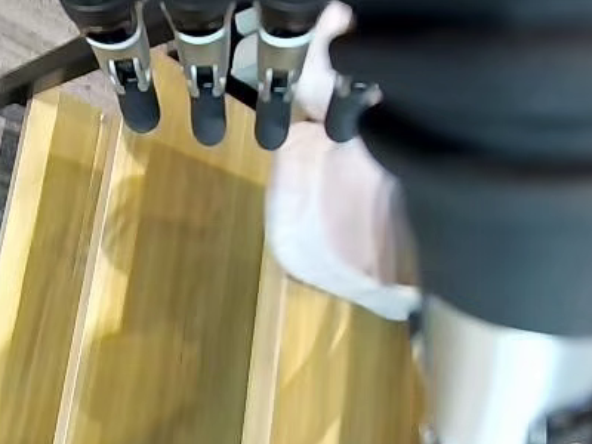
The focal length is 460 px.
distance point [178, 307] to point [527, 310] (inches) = 16
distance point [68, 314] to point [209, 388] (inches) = 8
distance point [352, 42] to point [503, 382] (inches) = 2
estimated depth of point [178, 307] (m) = 0.43
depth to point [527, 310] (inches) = 3
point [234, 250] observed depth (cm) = 49
